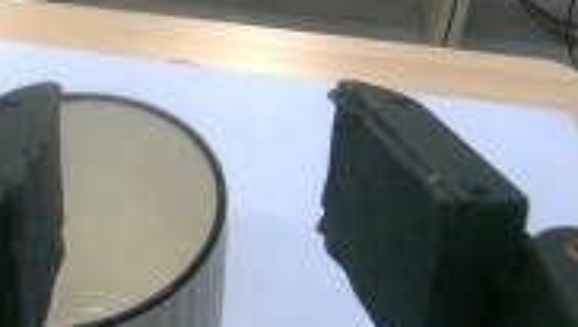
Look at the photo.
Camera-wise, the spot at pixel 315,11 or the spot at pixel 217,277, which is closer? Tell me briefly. The nearer one is the spot at pixel 217,277.
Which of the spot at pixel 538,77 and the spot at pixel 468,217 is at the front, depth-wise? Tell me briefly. The spot at pixel 468,217 is nearer.
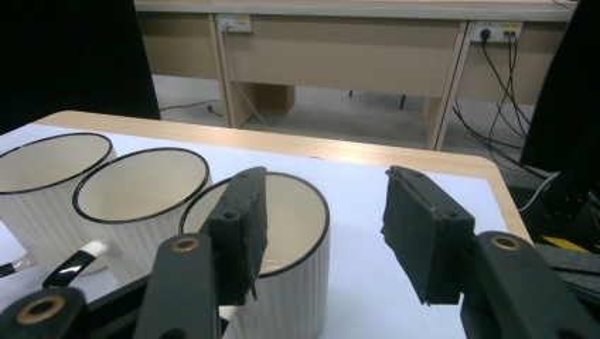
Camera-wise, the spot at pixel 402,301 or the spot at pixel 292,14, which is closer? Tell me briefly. The nearer one is the spot at pixel 402,301.
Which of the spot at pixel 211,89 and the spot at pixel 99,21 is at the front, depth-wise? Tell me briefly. The spot at pixel 99,21 is nearer.
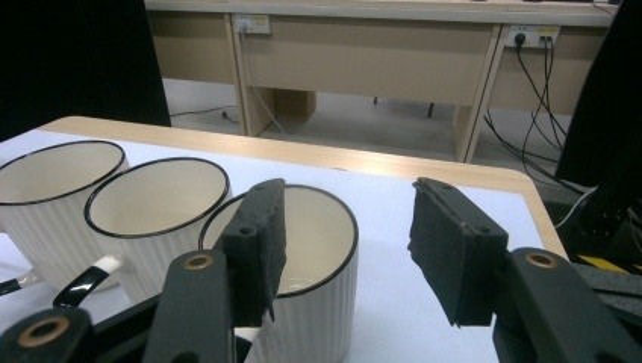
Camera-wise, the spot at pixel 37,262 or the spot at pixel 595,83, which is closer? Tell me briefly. The nearer one is the spot at pixel 37,262.
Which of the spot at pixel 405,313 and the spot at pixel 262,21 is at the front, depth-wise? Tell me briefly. The spot at pixel 405,313 is nearer.
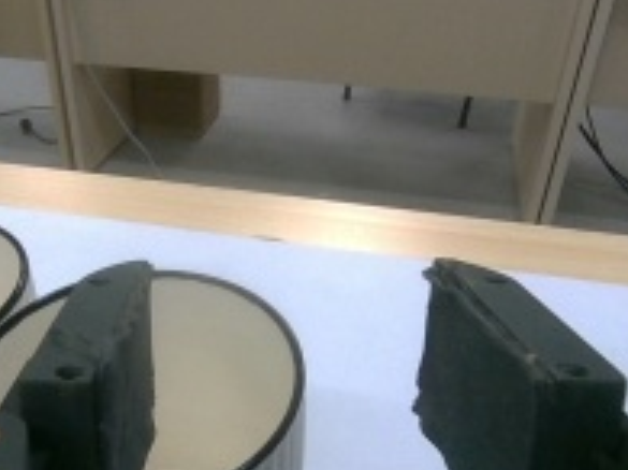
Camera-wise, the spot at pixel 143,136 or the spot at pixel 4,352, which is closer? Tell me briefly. The nearer one is the spot at pixel 4,352.
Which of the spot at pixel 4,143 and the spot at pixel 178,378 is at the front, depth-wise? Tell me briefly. The spot at pixel 178,378 is nearer.
